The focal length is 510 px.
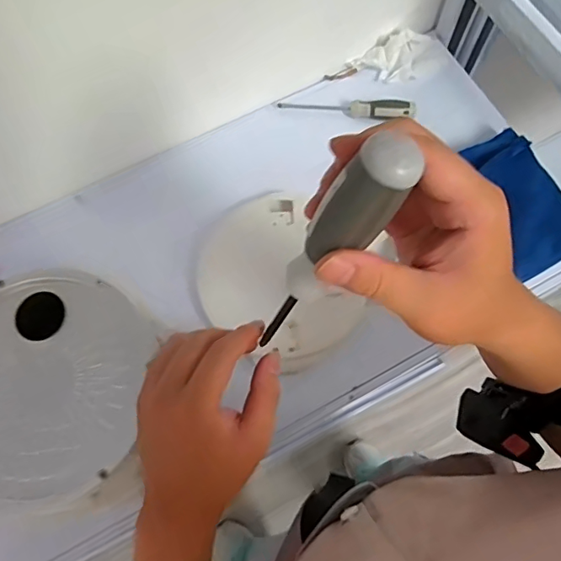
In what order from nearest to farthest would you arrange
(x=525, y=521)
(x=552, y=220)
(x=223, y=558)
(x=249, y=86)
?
(x=525, y=521) → (x=552, y=220) → (x=249, y=86) → (x=223, y=558)

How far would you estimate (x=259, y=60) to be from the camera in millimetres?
799

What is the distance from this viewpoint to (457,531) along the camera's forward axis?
1.025ft

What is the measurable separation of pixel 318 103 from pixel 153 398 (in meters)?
0.536

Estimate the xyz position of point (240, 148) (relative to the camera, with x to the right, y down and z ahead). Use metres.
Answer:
(-0.060, -0.199, 0.756)

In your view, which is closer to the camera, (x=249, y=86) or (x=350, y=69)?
(x=350, y=69)

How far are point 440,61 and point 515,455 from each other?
595mm

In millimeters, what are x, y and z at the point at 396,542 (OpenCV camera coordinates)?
(73, 164, 328)

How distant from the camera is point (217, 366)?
0.342 m

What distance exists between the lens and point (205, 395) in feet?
1.089

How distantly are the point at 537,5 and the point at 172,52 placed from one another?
1.697 feet

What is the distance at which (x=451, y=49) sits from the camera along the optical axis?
76.5cm

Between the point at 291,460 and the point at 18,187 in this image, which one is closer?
the point at 18,187

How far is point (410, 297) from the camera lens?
0.245 metres

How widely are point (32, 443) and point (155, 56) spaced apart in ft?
1.942

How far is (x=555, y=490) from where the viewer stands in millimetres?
300

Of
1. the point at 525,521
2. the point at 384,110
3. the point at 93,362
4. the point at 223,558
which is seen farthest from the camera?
the point at 223,558

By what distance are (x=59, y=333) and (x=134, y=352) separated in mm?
68

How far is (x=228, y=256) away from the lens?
1.906 feet

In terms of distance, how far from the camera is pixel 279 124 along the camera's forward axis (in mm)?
730

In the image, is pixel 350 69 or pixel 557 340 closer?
pixel 557 340

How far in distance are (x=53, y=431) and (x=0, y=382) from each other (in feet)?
0.200

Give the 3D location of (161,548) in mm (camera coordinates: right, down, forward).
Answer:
(-80, 178, 349)
